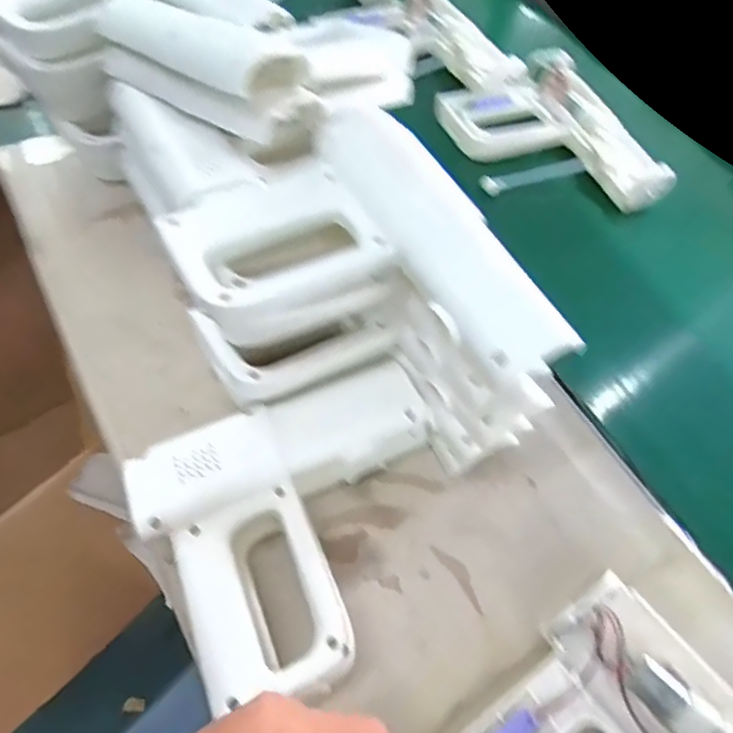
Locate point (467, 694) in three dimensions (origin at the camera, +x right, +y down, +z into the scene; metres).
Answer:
(0.066, 0.213, 0.393)

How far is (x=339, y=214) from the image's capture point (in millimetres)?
388

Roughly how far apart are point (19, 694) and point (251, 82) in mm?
758

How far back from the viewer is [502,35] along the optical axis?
1062 mm

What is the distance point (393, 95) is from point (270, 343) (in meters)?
0.268

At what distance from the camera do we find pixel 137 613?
801 mm

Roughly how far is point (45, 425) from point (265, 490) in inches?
41.71

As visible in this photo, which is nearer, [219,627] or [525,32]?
[219,627]

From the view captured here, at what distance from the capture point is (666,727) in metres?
0.364

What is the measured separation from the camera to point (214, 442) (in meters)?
0.402

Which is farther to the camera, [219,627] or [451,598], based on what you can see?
[451,598]

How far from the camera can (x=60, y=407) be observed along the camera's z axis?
4.152ft

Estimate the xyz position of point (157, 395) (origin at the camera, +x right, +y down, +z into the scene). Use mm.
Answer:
(-170, 24, 492)

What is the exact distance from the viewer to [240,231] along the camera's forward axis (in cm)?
36.8

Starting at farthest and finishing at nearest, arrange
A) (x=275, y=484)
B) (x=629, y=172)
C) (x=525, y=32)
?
1. (x=525, y=32)
2. (x=629, y=172)
3. (x=275, y=484)

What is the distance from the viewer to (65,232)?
0.550 meters

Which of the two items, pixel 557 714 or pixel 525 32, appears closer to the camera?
pixel 557 714

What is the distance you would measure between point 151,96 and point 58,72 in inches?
3.79

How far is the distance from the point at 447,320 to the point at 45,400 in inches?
44.95

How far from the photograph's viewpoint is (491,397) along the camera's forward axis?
383 mm

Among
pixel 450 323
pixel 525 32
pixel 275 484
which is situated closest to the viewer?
pixel 450 323

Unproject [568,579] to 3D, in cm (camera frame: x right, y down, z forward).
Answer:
(14.2, 15.1, 42.6)

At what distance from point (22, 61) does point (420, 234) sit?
37.8 cm
